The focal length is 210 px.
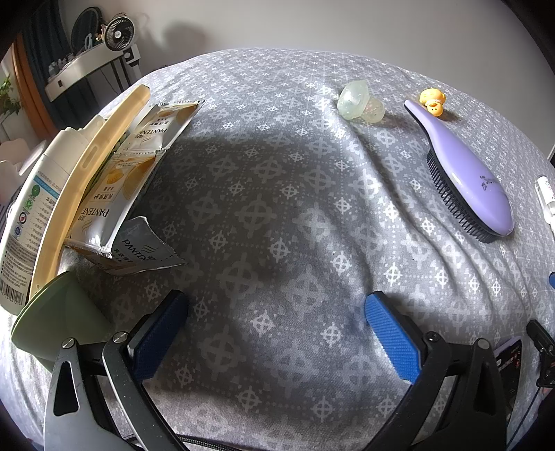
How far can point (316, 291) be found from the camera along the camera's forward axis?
0.333ft

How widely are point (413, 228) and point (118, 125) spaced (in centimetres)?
18.5

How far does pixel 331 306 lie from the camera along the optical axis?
0.097 metres

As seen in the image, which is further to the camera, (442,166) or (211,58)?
(211,58)

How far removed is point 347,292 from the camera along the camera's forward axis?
0.100 m

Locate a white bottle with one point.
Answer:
(31, 207)

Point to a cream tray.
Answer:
(90, 162)

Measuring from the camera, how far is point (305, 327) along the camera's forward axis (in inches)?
3.65

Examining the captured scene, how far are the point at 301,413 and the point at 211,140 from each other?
0.664ft

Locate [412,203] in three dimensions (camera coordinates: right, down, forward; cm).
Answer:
(9.6, -1.9, 12.4)

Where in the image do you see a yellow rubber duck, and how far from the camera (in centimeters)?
(432, 101), 19.7 centimeters

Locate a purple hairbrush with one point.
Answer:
(468,177)

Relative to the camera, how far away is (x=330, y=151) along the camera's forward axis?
0.156m

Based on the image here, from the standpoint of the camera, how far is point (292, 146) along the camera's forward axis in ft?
0.522

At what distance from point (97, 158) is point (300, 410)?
159 mm

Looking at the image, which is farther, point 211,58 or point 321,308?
point 211,58

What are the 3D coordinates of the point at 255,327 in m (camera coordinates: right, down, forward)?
(-0.009, 0.046, 0.094)

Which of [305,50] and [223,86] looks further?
[305,50]

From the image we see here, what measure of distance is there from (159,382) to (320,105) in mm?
266

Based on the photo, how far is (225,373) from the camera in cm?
8.3

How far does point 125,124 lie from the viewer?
0.089m
